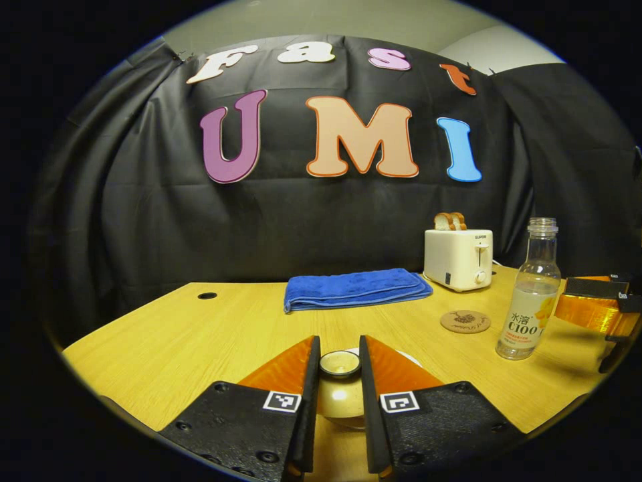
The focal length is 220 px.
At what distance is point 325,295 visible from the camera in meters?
0.44

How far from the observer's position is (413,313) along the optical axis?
346 millimetres

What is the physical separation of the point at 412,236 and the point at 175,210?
745mm

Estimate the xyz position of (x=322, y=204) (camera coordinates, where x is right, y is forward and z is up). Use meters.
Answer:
(0.004, 0.595, 0.117)

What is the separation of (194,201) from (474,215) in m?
0.91

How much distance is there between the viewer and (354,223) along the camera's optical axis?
0.60 m

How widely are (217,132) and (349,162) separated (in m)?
0.43

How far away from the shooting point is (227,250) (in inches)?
23.85

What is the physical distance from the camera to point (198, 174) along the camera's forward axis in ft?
1.86

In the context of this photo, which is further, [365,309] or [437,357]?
[365,309]

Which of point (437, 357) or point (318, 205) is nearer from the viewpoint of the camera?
point (437, 357)

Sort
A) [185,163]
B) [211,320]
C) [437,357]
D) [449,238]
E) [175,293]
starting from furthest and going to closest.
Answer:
1. [185,163]
2. [175,293]
3. [449,238]
4. [211,320]
5. [437,357]

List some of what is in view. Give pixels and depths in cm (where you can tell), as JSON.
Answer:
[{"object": "white toaster", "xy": [459, 260], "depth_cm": 40.1}, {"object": "bottle", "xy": [530, 294]}, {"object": "cream teacup lid", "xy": [340, 365], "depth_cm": 11.0}, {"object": "folded blue towel", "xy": [356, 289], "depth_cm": 47.1}, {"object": "wooden table", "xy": [181, 335], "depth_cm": 26.6}, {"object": "round coaster", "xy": [465, 322], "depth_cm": 25.7}]

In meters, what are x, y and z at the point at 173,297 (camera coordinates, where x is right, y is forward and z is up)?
(-0.396, 0.451, -0.165)

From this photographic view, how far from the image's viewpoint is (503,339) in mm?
152

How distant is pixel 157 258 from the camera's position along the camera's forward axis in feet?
1.73

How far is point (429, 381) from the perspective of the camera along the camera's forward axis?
74mm

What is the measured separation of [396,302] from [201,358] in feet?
1.25
